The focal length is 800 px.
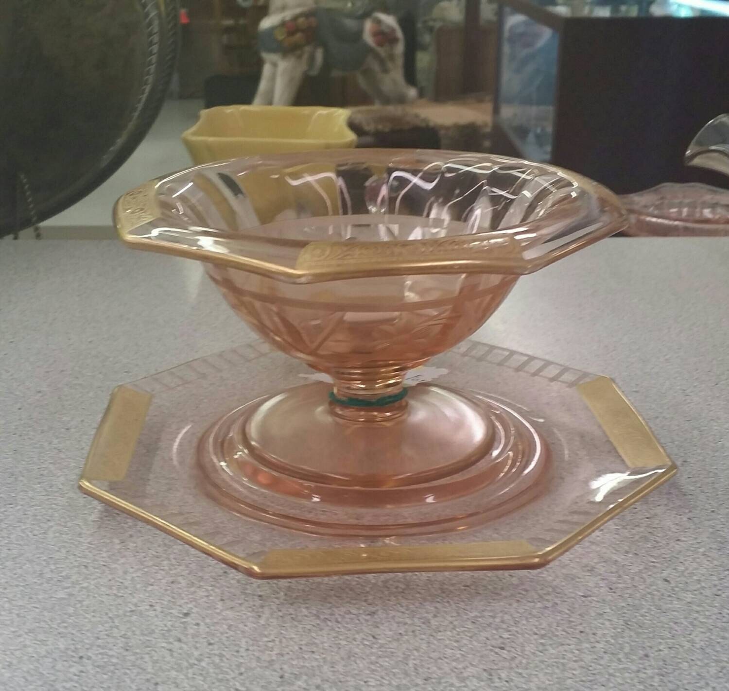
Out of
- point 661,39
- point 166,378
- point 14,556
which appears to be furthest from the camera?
point 661,39

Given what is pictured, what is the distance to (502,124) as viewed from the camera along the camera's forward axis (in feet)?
4.77

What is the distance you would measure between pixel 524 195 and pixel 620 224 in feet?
0.34

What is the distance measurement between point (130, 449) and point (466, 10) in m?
1.19

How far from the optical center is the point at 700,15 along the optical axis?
137cm

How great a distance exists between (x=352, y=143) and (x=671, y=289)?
497 millimetres

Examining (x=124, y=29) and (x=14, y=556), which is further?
(x=124, y=29)

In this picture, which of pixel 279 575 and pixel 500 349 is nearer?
pixel 279 575

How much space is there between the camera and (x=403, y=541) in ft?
1.09

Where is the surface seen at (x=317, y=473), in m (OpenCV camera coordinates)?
(-0.02, 0.06, 0.37)

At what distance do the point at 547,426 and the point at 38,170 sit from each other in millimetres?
810

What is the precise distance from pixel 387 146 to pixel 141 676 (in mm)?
1235

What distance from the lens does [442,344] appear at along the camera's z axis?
383 mm

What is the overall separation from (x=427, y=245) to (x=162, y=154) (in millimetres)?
999

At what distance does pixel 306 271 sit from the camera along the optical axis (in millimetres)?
280

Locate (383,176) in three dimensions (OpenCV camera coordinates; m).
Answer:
(0.01, -0.11, 0.51)

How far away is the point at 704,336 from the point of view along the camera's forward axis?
0.60 m

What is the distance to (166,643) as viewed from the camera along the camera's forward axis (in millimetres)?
298

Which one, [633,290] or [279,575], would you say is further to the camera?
[633,290]

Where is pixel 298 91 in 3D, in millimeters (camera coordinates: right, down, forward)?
(-114, -439, 1386)

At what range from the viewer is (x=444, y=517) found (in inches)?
13.6

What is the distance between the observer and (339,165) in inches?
20.2

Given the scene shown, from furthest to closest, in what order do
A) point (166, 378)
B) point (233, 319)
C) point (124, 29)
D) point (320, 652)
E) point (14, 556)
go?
point (124, 29) > point (233, 319) > point (166, 378) > point (14, 556) > point (320, 652)
